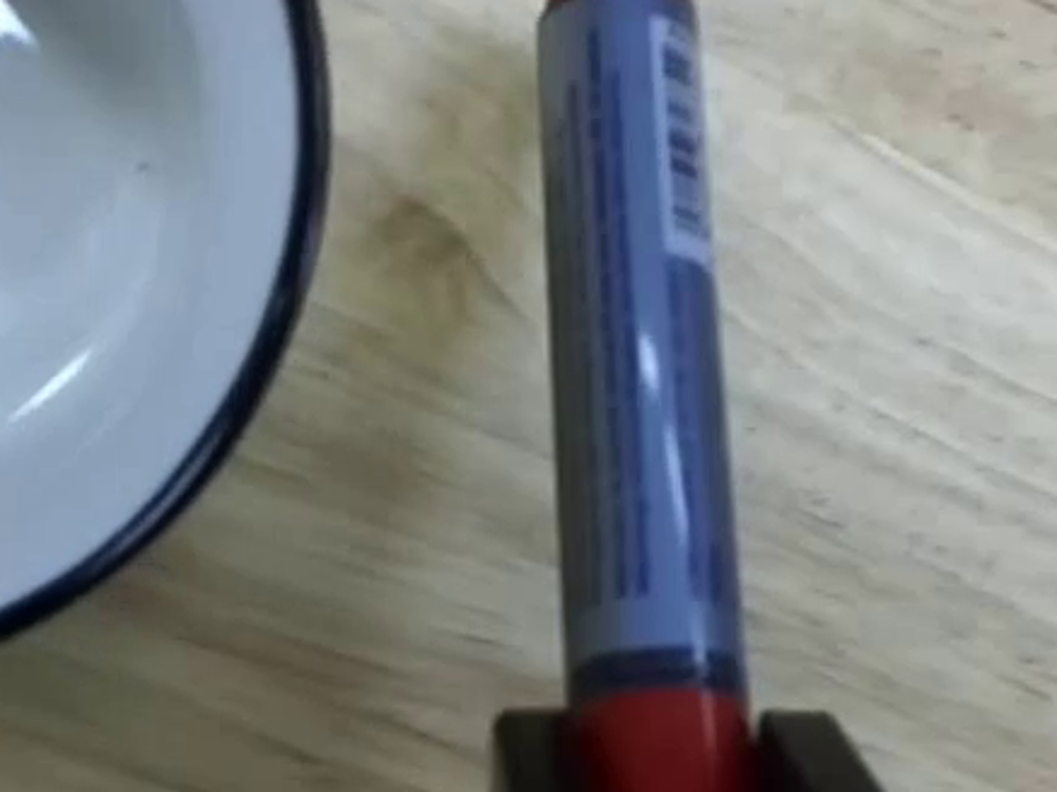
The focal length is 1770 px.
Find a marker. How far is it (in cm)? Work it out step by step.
Pixel: (645, 484)
Edges: (559, 524), (733, 511)
Apparent size = √((733 - 559)² + (524 - 511)²) = 174 px
Actual size ≈ 1.7 cm
Depth = focal length × actual size / apparent size = 1770 × 1.7 / 174 = 17.3 cm
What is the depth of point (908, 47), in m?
0.246
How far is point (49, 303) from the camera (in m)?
0.222
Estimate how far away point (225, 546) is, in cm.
24.2
